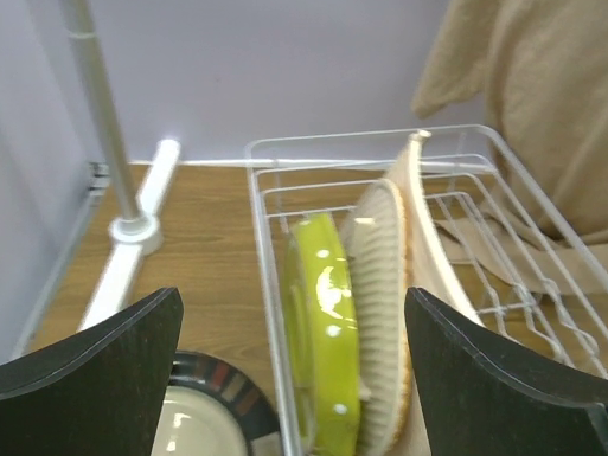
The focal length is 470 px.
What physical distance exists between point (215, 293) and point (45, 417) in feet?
1.512

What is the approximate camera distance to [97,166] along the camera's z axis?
714 mm

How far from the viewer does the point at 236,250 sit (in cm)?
57.8

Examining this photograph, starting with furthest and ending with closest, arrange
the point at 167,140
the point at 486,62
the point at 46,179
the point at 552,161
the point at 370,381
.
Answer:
1. the point at 167,140
2. the point at 46,179
3. the point at 486,62
4. the point at 552,161
5. the point at 370,381

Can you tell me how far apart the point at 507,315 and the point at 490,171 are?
8.93 inches

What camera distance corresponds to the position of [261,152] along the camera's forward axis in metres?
0.717

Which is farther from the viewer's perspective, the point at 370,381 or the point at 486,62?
the point at 486,62

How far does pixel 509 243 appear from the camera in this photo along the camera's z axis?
56.6 cm

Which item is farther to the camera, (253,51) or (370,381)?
(253,51)

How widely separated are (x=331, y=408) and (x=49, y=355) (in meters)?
0.212

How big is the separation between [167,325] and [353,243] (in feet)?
0.724

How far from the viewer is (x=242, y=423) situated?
0.406m

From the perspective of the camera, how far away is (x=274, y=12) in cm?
57.6

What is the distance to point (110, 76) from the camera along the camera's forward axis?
634 mm

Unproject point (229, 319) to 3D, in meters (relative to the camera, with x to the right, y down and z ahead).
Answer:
(-0.081, 0.100, 0.505)

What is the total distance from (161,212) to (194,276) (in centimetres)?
12.6

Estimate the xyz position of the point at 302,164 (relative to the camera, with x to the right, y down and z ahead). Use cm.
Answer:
(-0.2, -9.7, 71.2)

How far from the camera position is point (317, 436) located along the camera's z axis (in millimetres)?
292

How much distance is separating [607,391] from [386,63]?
0.609 metres

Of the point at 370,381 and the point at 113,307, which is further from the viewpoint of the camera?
the point at 113,307

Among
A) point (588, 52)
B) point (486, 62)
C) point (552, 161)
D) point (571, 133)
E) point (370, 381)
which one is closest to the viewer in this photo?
point (370, 381)

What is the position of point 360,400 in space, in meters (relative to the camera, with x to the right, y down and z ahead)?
(0.037, 0.113, 0.300)

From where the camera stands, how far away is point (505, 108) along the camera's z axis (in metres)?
0.529
